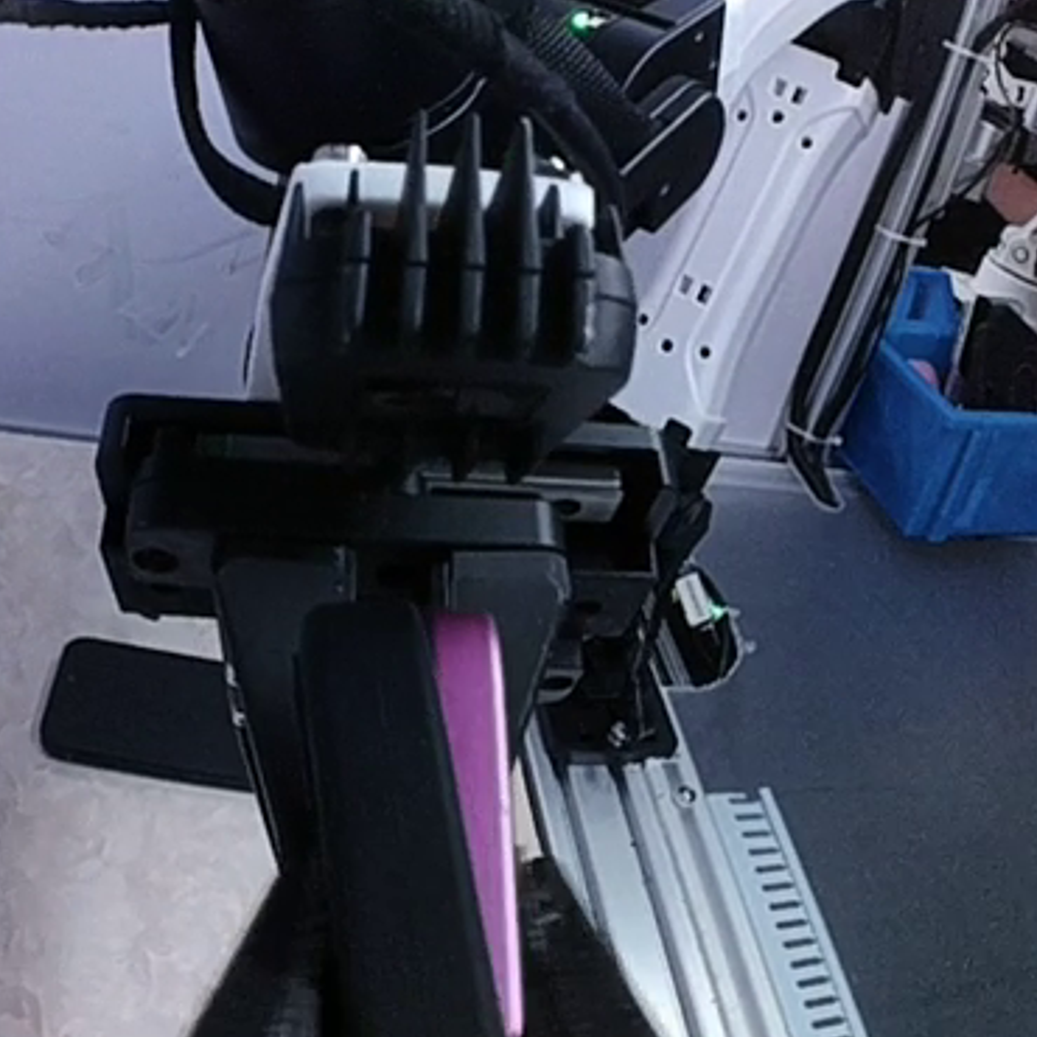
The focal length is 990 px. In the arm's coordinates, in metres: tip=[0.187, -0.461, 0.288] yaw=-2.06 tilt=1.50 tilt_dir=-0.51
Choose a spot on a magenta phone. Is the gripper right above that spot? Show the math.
Magenta phone: pixel (480, 836)
Going straight down, the gripper lands at: (418, 897)
Error right in the image ≈ 0.004 m
Error up in the image ≈ -0.003 m
Image right, in the arm's axes = (cos(yaw), sin(yaw)) = (cos(-2.06), sin(-2.06)) = (-0.470, -0.883)
Image up, in the arm's axes = (-sin(yaw), cos(yaw)) = (0.883, -0.470)
Move = error right × image right + error up × image up = 0.004 × (-0.470, -0.883) + (-0.003) × (0.883, -0.470) = (-0.005, -0.002) m
New position = tip + move = (0.187, -0.461) + (-0.005, -0.002) = (0.182, -0.463) m
Length of the move = √((-0.005)² + (-0.002)²) = 0.005 m
Lined up (within 0.02 m)? 0.005 < 0.02, so yes
